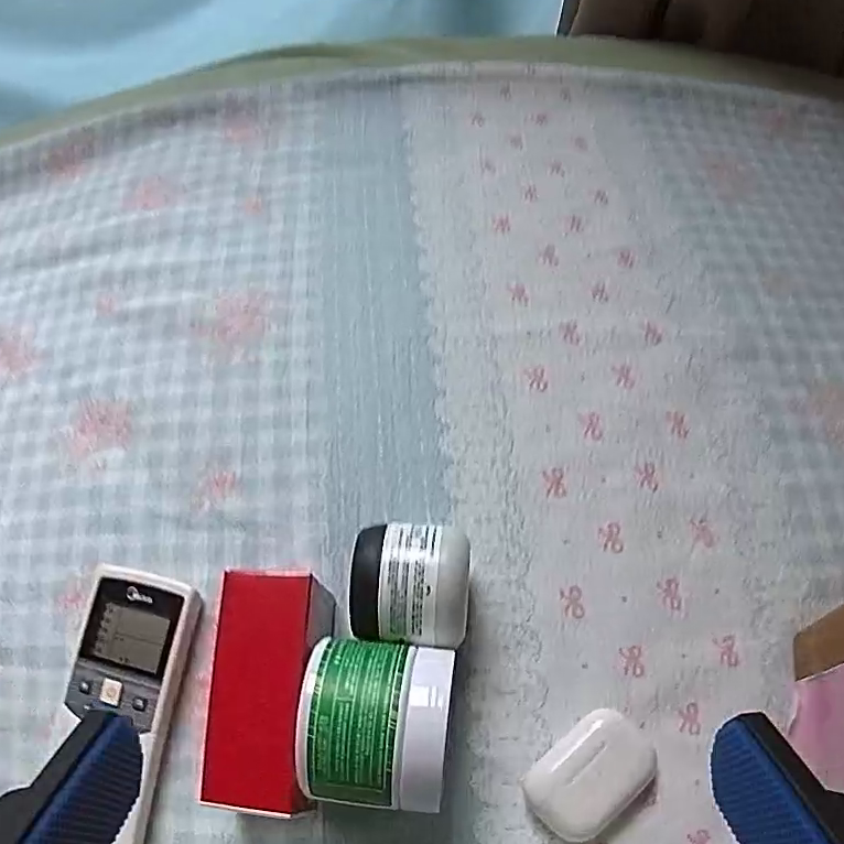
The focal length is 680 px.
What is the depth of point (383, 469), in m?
0.341
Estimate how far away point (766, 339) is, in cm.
35.8
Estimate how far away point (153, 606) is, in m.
0.309
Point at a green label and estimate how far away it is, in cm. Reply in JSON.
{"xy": [357, 696], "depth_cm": 24.9}
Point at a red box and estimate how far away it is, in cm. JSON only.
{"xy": [271, 617], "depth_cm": 28.1}
